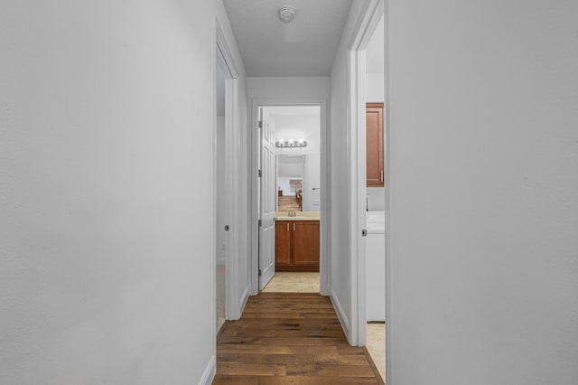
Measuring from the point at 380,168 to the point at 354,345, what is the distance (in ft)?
5.95

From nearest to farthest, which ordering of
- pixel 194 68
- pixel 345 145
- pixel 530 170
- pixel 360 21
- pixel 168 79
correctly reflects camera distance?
pixel 530 170
pixel 168 79
pixel 194 68
pixel 360 21
pixel 345 145

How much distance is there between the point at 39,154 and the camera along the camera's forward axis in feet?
2.25

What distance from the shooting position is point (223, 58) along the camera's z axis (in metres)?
2.84

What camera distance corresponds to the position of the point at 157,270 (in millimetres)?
1303

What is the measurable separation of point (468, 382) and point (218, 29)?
243cm

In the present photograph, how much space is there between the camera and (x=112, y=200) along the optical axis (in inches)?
37.4

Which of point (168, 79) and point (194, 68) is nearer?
point (168, 79)

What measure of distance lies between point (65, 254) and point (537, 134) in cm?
104

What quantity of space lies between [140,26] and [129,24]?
82 millimetres

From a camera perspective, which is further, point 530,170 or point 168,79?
point 168,79

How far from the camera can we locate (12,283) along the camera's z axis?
63cm

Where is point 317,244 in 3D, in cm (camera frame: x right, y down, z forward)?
(44, 81, 523)

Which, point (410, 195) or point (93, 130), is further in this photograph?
point (410, 195)

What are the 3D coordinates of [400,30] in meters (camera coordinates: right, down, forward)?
(0.49, -0.71, 1.46)

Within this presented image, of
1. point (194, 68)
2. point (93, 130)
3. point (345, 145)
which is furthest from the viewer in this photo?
point (345, 145)

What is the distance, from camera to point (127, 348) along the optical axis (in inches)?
41.4

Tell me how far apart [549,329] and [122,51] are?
1.27 m

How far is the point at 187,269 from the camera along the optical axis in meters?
1.68

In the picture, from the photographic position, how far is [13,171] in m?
0.63

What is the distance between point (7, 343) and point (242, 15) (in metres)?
2.70

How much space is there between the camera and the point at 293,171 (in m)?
5.66

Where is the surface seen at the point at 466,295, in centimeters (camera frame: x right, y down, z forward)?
(49, 29, 92)
